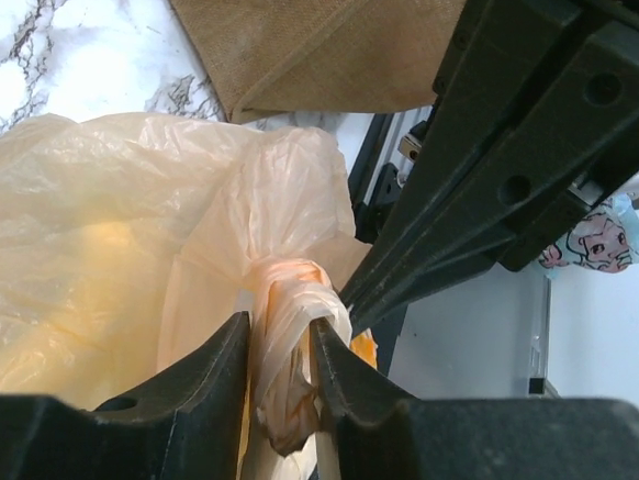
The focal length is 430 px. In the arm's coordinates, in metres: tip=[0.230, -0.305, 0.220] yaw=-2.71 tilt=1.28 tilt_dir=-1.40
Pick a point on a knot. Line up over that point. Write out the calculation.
Knot: at (289, 297)
Spot straight below the gripper: (135, 353)
Offset right in the picture ≈ -0.009 m (measured in the arm's xy plane; from this camera angle, the point appears right of the landing spot)
Offset up in the picture ≈ 0.004 m
Picture right, in the arm's axes = (cos(yaw), sin(yaw)) = (cos(-2.71), sin(-2.71)) = (-0.908, -0.418)
Picture up, in the arm's axes = (-sin(yaw), cos(yaw)) = (0.418, -0.908)
Move = offset right × picture right + offset up × picture up = -0.009 × (-0.908, -0.418) + 0.004 × (0.418, -0.908) = (0.010, 0.000) m
Goal = tip + move = (0.230, -0.305) + (0.010, 0.000) = (0.240, -0.305) m
Length of the move = √(0.010² + 0.000²) = 0.010 m
Lined up before the move (within 0.02 m)? 0.010 < 0.02, so yes
